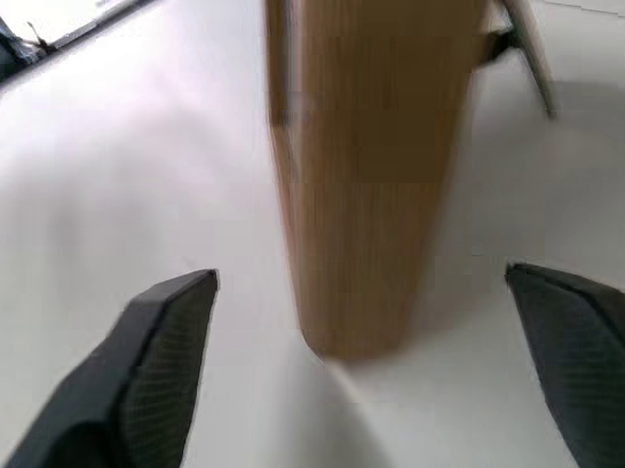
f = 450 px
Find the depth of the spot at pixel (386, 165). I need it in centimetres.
about 8.5 cm
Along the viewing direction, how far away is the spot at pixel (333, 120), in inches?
about 3.3 in
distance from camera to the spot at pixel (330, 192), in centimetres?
about 8.9 cm
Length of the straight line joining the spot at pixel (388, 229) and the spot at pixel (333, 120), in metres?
about 0.026 m
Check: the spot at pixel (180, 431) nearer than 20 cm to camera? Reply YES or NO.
YES
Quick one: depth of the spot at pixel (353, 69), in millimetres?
about 76 mm
